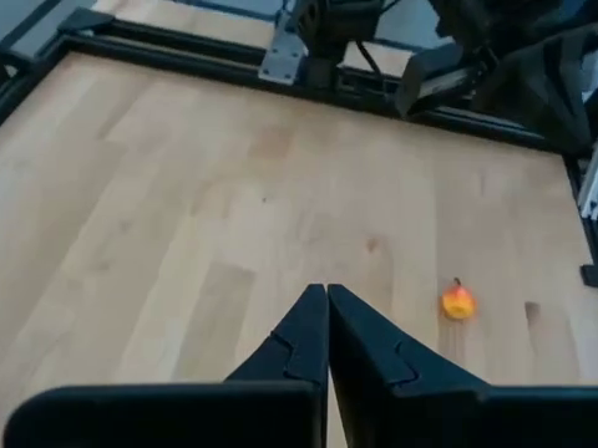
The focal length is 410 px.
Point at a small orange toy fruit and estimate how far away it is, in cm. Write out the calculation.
Pixel: (459, 304)
Opposite edges: (446, 314), (469, 291)
Size in the image = √((469 - 446)² + (314 - 291)²) = 33 px
Real size ≈ 3.2 cm
Depth = focal length · real size / size in the image = 410 · 3.2 / 33 = 39.8 cm
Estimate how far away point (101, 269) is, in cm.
39.5
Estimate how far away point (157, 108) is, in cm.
53.1
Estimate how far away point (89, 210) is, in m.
0.432
